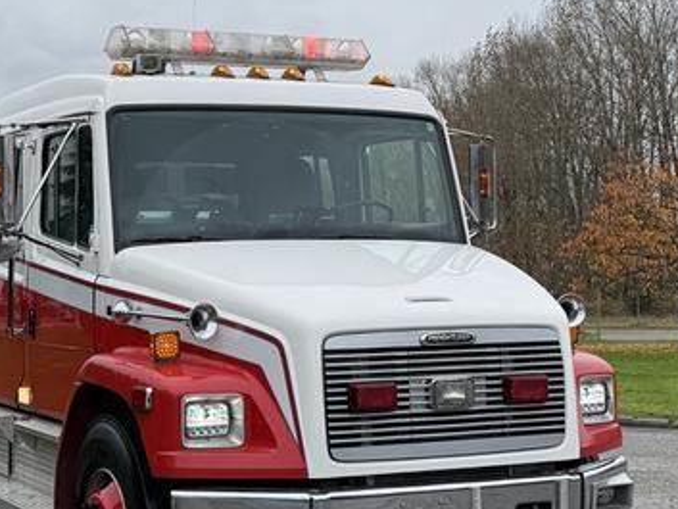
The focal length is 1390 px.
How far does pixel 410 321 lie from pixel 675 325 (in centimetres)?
4582

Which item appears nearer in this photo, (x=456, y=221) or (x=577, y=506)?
(x=577, y=506)

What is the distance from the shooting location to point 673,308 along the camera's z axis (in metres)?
47.3

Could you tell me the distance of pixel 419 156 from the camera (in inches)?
309

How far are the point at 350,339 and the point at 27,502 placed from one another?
232 cm

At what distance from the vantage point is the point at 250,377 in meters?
5.96

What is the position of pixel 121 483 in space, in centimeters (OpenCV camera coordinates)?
(-97, 103, 620)

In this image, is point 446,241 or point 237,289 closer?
point 237,289

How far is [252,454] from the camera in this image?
5799 mm

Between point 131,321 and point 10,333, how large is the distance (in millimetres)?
1756

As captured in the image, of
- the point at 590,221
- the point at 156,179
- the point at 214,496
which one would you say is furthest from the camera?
the point at 590,221

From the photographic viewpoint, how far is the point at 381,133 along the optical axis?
7735 mm

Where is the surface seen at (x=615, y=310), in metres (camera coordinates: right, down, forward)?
(9.20, 1.86, 47.35)

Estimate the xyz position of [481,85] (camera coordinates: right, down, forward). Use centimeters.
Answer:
(449, -537, 4474)

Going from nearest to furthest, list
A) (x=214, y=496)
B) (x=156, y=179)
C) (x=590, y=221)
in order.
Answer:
(x=214, y=496) → (x=156, y=179) → (x=590, y=221)

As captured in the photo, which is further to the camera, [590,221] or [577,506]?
[590,221]

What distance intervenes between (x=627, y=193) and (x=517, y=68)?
12.5m

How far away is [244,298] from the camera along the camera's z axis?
6.09m

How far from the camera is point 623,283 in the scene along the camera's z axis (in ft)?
112

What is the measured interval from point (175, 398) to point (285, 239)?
1493 mm

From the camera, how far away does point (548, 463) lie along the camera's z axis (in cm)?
633

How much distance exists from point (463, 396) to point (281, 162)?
6.18 feet

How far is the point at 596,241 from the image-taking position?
32671 millimetres
